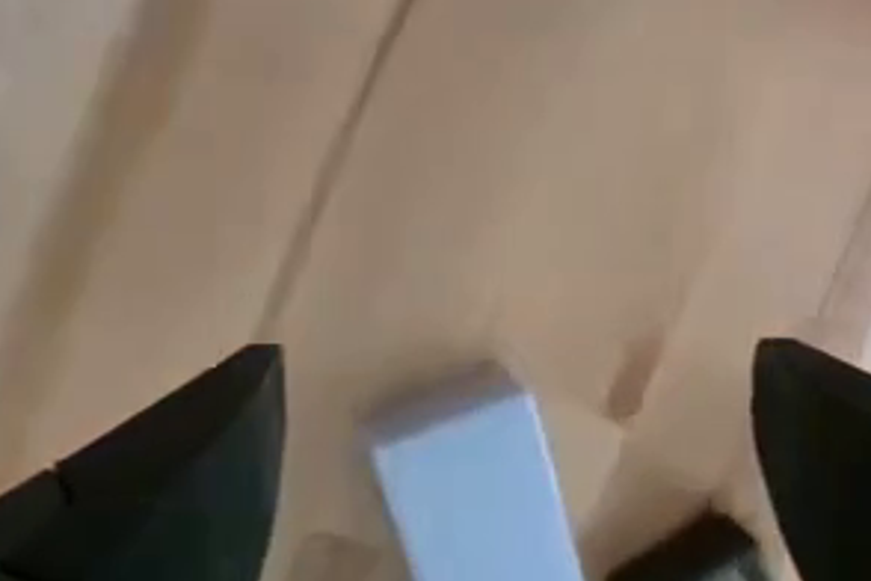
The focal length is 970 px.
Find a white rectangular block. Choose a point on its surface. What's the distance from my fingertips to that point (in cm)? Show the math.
Where the fingertips would meet: at (541, 393), depth ≈ 10.9 cm
White rectangular block: at (463, 460), depth ≈ 19.3 cm
Forward = object depth - fingertip depth = 19.3 - 10.9 = 8.4 cm
Right of the fingertips ≈ -0.7 cm
Down from the fingertips ≈ 2.8 cm
Total distance = √(forward² + right² + down²) = √(8.4² + (-0.7)² + 2.8²) = 8.9 cm
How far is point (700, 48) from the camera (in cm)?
20.8
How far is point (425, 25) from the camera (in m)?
0.190
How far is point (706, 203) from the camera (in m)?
0.215
